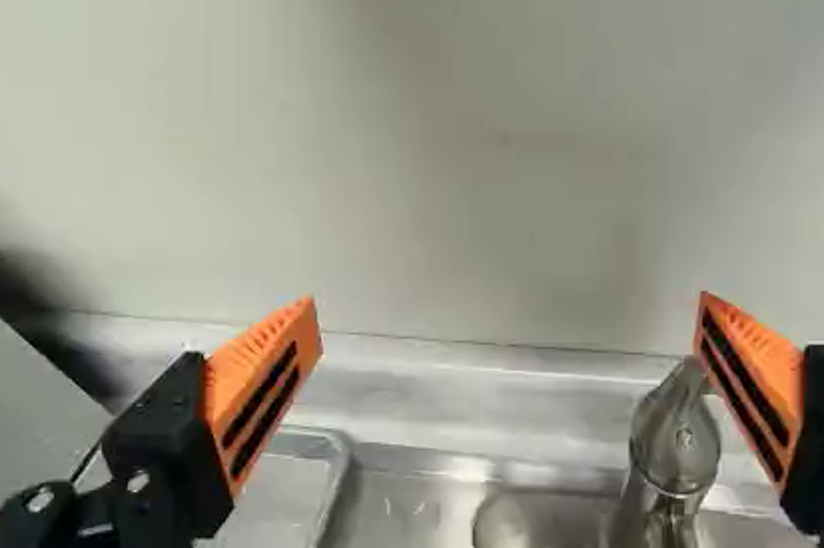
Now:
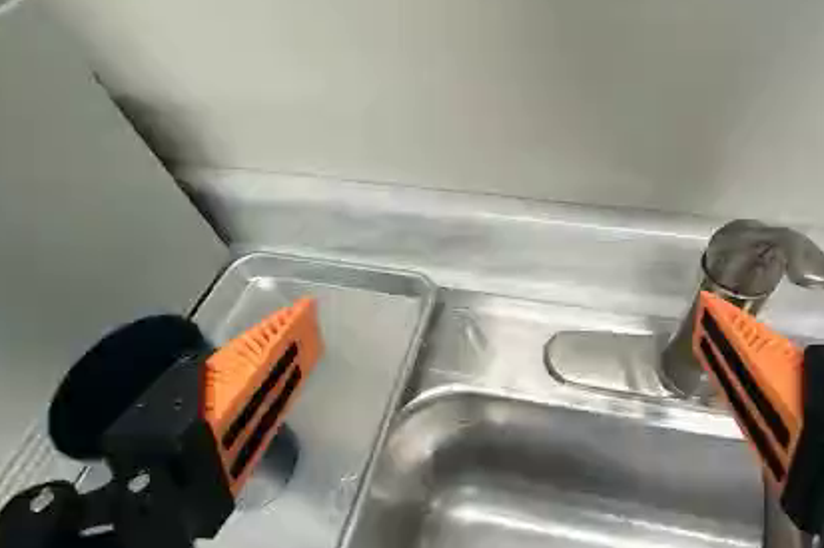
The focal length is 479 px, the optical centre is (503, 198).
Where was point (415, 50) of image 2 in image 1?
[301, 197]
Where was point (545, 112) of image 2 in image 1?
[454, 256]
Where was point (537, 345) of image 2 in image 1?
[465, 521]
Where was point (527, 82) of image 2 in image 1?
[429, 227]
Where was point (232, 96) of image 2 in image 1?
[105, 244]
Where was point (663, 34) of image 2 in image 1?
[568, 179]
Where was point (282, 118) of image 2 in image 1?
[164, 265]
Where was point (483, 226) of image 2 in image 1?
[400, 375]
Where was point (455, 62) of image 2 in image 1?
[347, 208]
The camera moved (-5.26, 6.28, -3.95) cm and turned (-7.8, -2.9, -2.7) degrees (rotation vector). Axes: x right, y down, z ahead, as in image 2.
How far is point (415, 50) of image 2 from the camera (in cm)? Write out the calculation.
Same point in image 1: (301, 197)
Lens distortion: small
Without the rotation = (301, 197) rotated by (7.8, 2.9, 2.7) degrees = (329, 123)
Parallax in x = 329 - 415 = -86 px
Pixels from centre = 329 - 503 = -174 px
Depth = (focal length × move right - pixels from centre × move ahead) / parallax = (479 × (-5.26) - (-174) × (-3.95)) / (-86) = (-2519.54 - 687.3) / (-86) = -3206.84 / (-86) = 37.3 cm
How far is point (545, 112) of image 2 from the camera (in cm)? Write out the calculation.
Same point in image 1: (454, 256)
Lens distortion: small
Without the rotation = (454, 256) rotated by (7.8, 2.9, 2.7) degrees = (478, 189)
Parallax in y = 189 - 112 = 77 px
Pixels from centre = 189 - 198 = -9 px
Depth = (focal length × move down - pixels from centre × move ahead) / parallax = (479 × 6.28 - (-9) × (-3.95)) / 77 = (3008.12 - 35.55) / 77 = 2972.57 / 77 = 38.6 cm
